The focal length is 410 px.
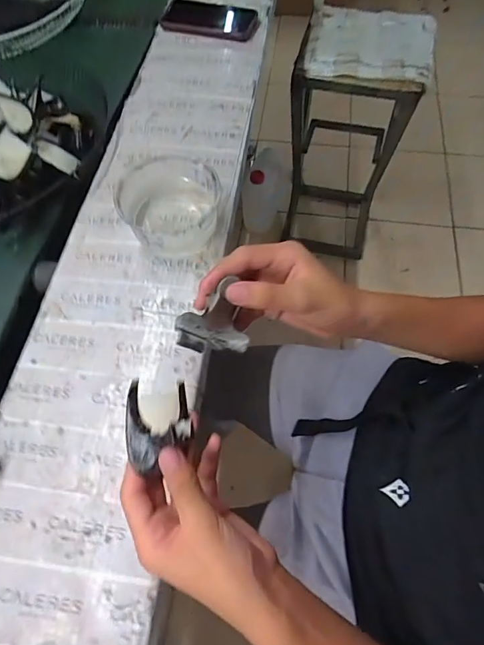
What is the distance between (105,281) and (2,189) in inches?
6.41

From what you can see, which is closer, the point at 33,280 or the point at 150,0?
the point at 33,280

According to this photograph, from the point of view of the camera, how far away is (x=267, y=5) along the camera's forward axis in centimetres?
71.4

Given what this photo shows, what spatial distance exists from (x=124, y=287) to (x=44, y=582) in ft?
0.943

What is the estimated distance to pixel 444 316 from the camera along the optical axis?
39.2cm

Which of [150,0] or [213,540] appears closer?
[213,540]

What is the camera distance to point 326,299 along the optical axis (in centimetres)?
33.5

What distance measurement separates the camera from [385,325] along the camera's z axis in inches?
14.44

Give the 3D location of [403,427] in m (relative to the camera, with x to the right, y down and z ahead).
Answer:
(0.159, 0.103, 0.402)

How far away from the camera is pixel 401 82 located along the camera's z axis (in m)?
0.899

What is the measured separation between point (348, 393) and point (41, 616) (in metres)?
0.388

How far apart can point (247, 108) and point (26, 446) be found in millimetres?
527

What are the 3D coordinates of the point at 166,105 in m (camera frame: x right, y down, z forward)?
(-0.114, -0.329, 0.605)

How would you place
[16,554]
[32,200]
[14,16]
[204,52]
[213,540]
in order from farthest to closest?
[14,16] → [204,52] → [32,200] → [16,554] → [213,540]

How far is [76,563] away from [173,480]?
14.7 cm

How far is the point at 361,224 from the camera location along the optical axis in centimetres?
145.1

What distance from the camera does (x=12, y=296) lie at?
1.604 ft

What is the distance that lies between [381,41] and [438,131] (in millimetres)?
1037

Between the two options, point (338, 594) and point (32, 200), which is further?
point (32, 200)

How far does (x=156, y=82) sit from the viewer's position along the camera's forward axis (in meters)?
0.627

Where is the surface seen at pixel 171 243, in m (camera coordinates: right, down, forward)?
(-0.081, -0.090, 0.461)

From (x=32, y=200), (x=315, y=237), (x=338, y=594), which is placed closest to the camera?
(x=338, y=594)

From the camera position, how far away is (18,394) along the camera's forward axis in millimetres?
421
